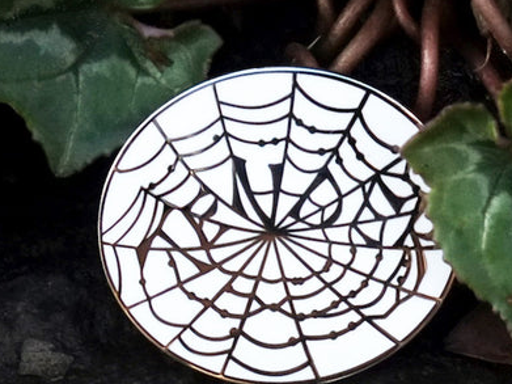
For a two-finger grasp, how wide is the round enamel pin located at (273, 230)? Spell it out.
three centimetres

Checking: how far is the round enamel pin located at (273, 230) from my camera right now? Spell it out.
twenty-three centimetres

